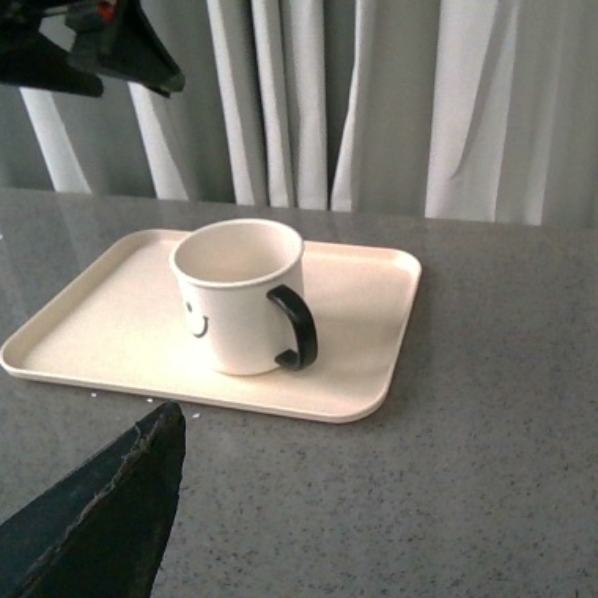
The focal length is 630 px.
The vertical direction in the picture that takes the handle at [293, 361] to the mug at [238, 268] is up.
The correct sideways move for the gripper to line up with the handle at [293, 361] is to the left.
Best lateral move for the gripper to clear the mug at [238, 268]: right.
